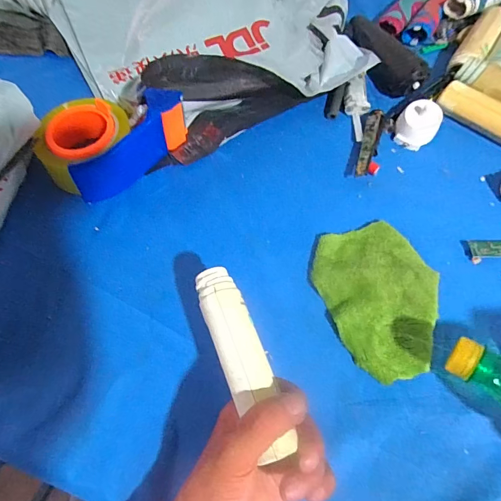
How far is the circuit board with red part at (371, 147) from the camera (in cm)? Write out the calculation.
Endpoints: (375, 109), (363, 176)
Real span ≈ 7.7 cm
Span in the image = √((375 - 363)² + (176 - 109)²) = 68 px
Focal length ≈ 380 px
Distance = focal length × real span / span in the image = 380 × 7.7 / 68 = 43.0 cm
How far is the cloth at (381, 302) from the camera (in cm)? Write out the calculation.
Endpoints: (381, 220), (382, 383)
Real span ≈ 15.0 cm
Span in the image = √((382 - 381)² + (383 - 220)²) = 163 px
Distance = focal length × real span / span in the image = 380 × 15.0 / 163 = 35.0 cm
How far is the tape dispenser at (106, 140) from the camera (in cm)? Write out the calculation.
Endpoints: (34, 139), (187, 139)
Real span ≈ 17.0 cm
Span in the image = 187 - 34 = 153 px
Distance = focal length × real span / span in the image = 380 × 17.0 / 153 = 42.2 cm
